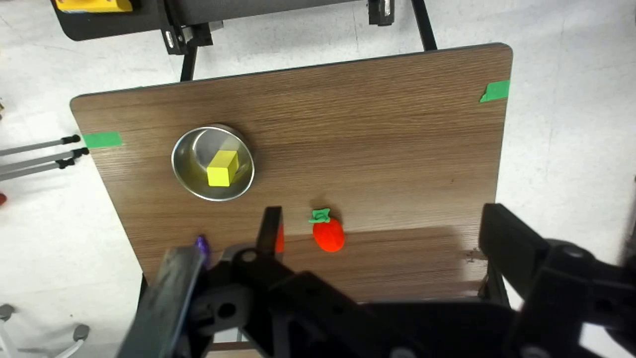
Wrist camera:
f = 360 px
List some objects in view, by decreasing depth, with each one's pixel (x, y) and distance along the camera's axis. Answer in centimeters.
purple object: [201, 243], 64.8 cm
red object: [330, 236], 58.1 cm
silver metal bowl: [191, 155], 56.6 cm
yellow plastic object: [221, 170], 52.2 cm

